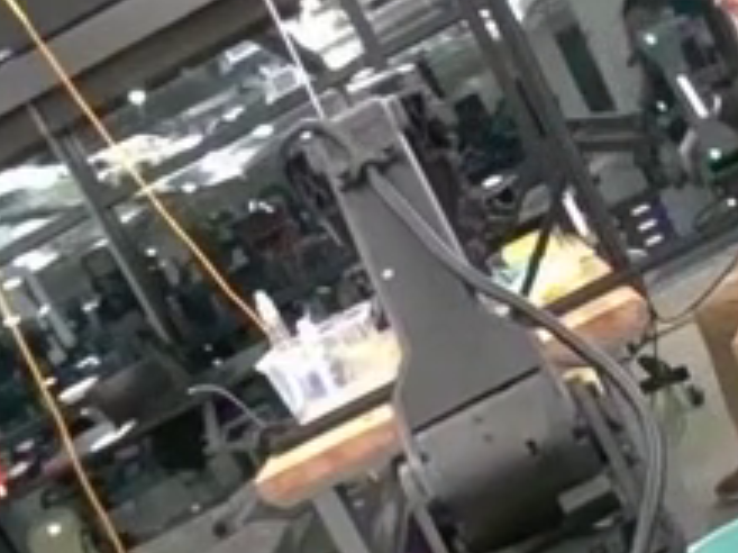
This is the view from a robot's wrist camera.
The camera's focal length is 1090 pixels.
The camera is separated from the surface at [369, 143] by 49 cm.
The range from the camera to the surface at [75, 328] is 459 cm.
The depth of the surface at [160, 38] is 450 cm.
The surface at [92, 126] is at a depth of 455 cm.
